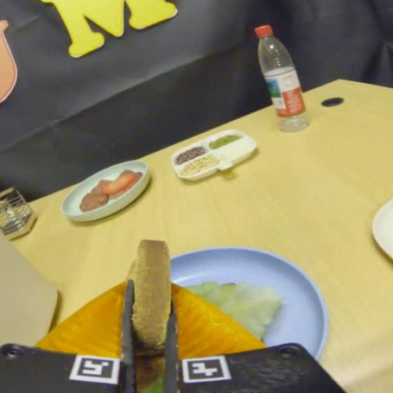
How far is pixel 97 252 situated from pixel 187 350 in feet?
1.13

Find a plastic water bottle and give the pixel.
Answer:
(282, 80)

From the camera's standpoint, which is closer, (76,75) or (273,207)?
(273,207)

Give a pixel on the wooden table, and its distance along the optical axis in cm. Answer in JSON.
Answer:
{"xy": [341, 190], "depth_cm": 31.8}

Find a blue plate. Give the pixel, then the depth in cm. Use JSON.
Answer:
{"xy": [290, 286], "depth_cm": 21.2}

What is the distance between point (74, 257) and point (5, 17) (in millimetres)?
869

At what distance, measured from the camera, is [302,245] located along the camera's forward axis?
272 millimetres

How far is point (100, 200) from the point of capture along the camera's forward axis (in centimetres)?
53.9

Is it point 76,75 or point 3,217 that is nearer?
point 3,217

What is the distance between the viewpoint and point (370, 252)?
0.22 meters

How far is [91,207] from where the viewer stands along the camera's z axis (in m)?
0.53

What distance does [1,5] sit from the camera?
1.664 ft

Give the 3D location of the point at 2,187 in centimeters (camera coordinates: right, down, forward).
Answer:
(-66.2, -1.2, 79.0)

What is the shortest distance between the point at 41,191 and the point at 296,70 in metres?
0.97

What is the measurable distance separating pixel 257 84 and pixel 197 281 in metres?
0.74

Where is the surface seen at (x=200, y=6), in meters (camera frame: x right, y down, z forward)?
(0.036, -0.633, 0.636)

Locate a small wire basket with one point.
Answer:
[6, 211]

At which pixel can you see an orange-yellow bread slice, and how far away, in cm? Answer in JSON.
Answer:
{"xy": [95, 327], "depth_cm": 9.7}

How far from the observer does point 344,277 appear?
0.697 feet

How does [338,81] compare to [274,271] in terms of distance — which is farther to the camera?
[338,81]

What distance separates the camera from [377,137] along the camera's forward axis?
0.38 meters

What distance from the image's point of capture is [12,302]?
0.21 metres
